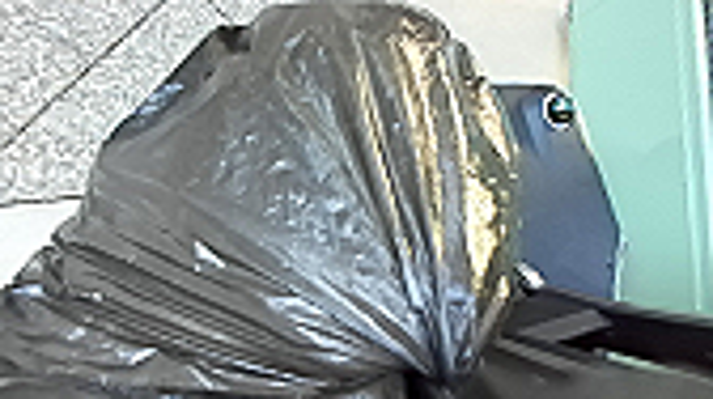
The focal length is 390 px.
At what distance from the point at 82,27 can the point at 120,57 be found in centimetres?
7.3

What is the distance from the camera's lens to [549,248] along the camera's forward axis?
544mm

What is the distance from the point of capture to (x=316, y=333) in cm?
11.8

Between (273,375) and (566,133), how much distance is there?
0.616m

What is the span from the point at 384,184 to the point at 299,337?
0.056 metres

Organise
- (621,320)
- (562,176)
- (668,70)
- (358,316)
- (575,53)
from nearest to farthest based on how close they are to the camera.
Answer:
(358,316), (621,320), (562,176), (668,70), (575,53)

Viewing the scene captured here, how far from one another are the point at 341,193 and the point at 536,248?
486mm

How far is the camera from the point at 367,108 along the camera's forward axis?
0.470 ft

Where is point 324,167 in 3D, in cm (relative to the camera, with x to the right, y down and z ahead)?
(-1.1, -1.1, 13.6)

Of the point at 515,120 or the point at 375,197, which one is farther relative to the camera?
the point at 515,120

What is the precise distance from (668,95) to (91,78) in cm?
113.1

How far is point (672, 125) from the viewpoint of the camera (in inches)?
31.09

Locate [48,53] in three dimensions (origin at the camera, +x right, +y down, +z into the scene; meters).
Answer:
(-0.515, -0.246, 0.644)

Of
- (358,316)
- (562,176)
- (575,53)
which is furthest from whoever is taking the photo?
(575,53)

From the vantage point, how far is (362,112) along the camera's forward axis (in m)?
0.142

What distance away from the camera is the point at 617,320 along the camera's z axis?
28.8 centimetres

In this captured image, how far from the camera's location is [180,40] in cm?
73.6

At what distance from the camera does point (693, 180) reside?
731 millimetres

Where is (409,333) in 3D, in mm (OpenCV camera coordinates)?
(16, 40, 115)

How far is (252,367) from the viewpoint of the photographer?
12.3cm

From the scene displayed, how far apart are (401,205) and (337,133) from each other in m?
0.037

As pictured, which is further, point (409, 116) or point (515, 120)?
point (515, 120)

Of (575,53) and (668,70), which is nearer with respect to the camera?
(668,70)
